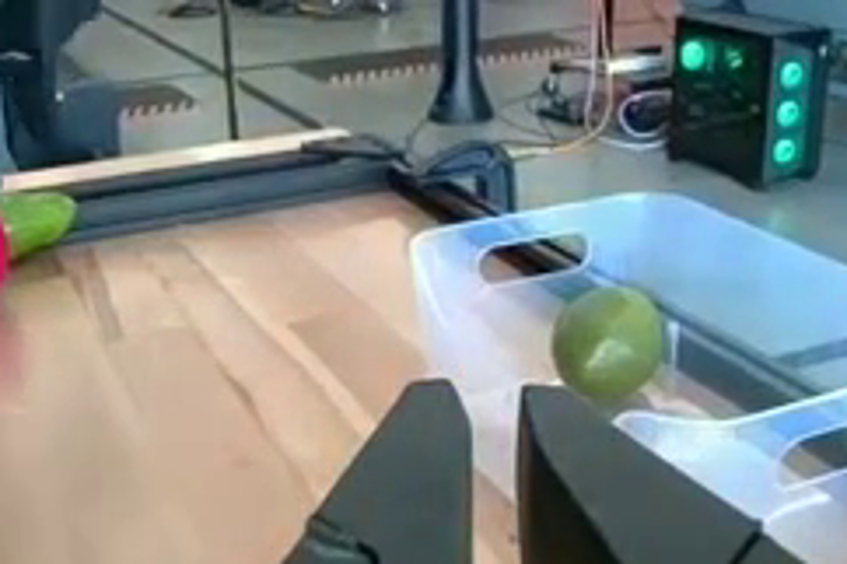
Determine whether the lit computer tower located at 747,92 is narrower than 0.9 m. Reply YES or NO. YES
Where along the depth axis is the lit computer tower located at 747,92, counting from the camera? Roughly 336.5 cm from the viewpoint.
